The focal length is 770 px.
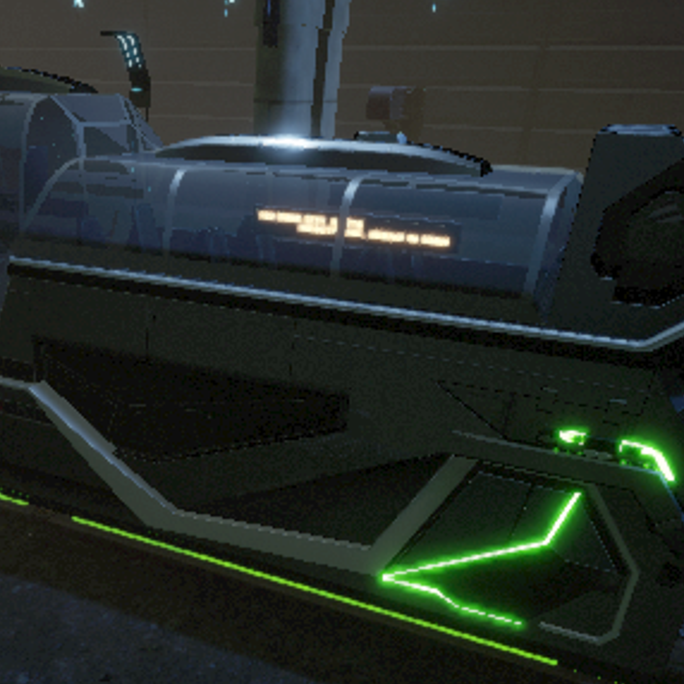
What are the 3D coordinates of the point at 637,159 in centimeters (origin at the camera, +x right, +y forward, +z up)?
(213, 683, 126)

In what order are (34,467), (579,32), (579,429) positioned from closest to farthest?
(579,429), (34,467), (579,32)

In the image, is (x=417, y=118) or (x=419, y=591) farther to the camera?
(x=417, y=118)

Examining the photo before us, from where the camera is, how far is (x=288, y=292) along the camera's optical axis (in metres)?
7.50

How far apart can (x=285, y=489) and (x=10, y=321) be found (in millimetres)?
3765

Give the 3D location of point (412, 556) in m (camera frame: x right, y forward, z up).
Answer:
(0.73, 8.15, -2.31)

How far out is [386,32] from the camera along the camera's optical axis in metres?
24.5

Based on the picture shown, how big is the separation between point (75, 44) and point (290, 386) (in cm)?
2398

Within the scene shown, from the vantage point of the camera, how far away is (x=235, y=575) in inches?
392

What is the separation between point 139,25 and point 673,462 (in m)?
24.3

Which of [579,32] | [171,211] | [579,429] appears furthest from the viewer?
[579,32]

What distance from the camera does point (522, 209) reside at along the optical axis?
24423 mm

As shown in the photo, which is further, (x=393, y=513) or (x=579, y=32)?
(x=579, y=32)

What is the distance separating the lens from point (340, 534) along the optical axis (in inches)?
331

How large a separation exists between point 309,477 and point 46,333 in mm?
3409

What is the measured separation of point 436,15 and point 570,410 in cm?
1922

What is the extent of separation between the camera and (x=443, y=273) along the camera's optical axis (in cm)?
961

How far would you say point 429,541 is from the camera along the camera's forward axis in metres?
8.06

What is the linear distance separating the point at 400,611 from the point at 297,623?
5.20 feet

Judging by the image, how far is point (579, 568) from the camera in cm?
772

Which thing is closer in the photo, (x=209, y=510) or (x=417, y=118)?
(x=209, y=510)

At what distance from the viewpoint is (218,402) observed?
319 inches

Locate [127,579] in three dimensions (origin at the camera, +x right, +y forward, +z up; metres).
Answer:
(-2.93, 9.85, -3.27)
